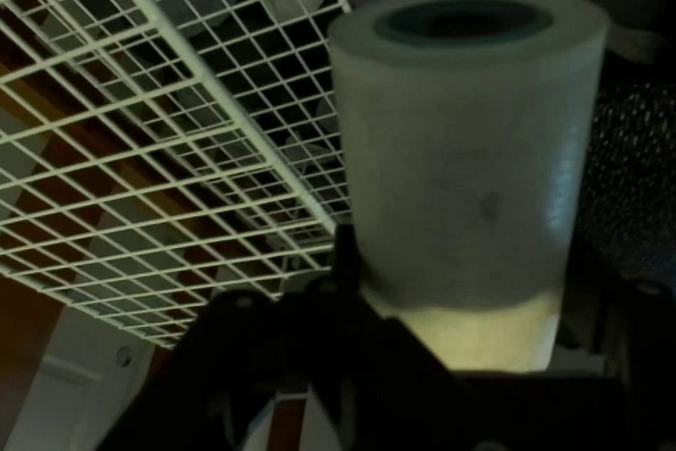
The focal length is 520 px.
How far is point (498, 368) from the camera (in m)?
0.144
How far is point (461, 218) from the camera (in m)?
0.118
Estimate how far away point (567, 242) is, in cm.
13.5
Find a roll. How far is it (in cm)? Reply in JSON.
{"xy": [453, 190], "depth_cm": 11.4}
